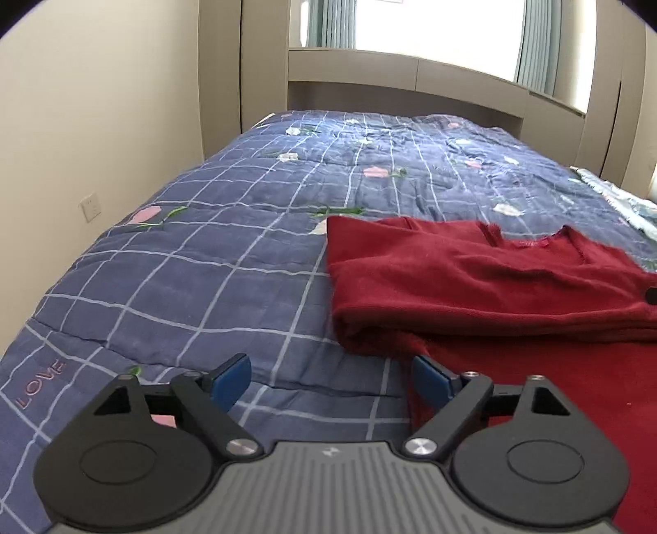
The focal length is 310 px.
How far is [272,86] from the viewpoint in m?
1.378

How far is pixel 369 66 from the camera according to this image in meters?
1.286

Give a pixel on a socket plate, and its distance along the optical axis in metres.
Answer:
(90, 206), 0.846 metres

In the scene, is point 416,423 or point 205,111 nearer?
point 416,423

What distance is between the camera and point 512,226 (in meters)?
0.360

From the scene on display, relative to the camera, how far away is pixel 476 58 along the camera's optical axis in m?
1.454

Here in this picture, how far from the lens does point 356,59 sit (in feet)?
4.162

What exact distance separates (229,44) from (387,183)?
1542 millimetres

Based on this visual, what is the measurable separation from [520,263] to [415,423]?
18.6cm

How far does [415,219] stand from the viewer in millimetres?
315

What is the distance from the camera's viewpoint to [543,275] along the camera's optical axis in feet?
0.710

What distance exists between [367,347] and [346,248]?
0.319 ft

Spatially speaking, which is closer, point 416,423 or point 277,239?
point 416,423

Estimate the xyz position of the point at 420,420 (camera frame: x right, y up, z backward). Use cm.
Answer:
(4.7, -7.2, -14.5)

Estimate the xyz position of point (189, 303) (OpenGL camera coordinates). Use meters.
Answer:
(-0.106, -0.014, -0.211)

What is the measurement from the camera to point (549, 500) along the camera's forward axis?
1.37 inches

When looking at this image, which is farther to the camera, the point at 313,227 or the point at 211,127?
the point at 211,127

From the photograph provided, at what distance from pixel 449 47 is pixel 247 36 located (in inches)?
50.07
